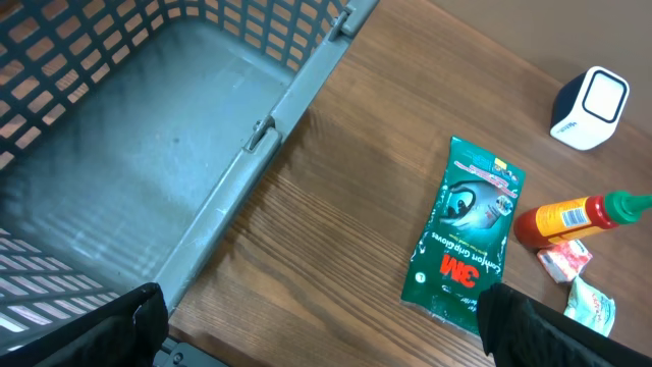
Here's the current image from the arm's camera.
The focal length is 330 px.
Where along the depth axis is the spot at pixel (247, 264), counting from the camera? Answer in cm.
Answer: 41.7 centimeters
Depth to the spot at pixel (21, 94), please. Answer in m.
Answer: 0.366 meters
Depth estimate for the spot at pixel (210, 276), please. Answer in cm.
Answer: 40.2 centimeters
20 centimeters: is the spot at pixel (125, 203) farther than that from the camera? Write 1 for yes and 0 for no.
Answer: 1
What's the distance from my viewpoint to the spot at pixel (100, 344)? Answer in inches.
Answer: 2.7 inches
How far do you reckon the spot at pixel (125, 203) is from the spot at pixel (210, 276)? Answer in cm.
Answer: 13.3 centimeters
